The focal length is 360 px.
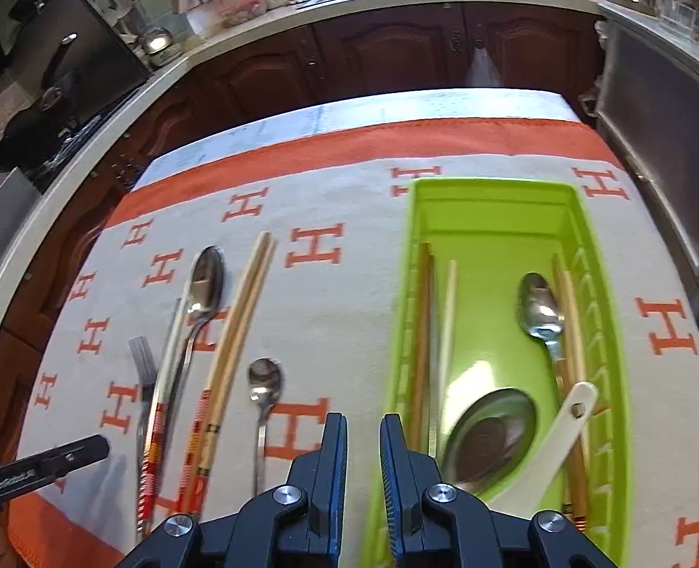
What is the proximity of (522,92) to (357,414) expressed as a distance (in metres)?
0.455

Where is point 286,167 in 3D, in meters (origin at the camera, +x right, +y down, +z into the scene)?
(-0.069, -0.131, 0.376)

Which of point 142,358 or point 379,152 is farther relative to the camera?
point 379,152

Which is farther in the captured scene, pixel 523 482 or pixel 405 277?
pixel 405 277

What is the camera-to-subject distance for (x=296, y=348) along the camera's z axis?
0.771 ft

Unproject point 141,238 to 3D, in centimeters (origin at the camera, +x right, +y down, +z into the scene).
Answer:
(-26.2, -6.7, 39.2)

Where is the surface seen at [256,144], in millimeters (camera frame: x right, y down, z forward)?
(-125, -194, 447)

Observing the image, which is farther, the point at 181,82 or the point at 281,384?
the point at 181,82

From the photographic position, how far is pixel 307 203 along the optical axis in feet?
1.069

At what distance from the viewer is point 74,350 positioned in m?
0.315

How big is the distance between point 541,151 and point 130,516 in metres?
0.483

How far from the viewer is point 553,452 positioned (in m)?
0.130

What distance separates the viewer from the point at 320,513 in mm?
70

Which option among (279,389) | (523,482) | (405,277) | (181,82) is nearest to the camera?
(523,482)

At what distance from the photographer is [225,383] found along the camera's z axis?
9.03 inches

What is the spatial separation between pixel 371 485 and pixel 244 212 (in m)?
0.280

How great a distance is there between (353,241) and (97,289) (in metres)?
0.331

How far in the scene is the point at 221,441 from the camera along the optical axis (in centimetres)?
20.8

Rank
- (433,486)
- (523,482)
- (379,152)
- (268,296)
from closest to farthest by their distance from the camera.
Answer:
(433,486) < (523,482) < (268,296) < (379,152)

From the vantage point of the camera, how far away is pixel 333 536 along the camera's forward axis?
0.209 feet

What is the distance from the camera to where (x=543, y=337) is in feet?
0.606

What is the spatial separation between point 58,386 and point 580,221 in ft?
1.686
